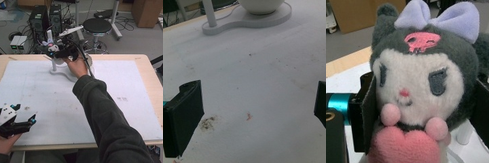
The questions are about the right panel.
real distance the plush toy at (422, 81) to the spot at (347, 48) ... 66.2 in
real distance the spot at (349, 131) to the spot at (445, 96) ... 11.5 in
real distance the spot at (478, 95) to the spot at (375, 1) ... 73.6 in
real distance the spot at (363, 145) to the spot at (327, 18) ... 82.4 in
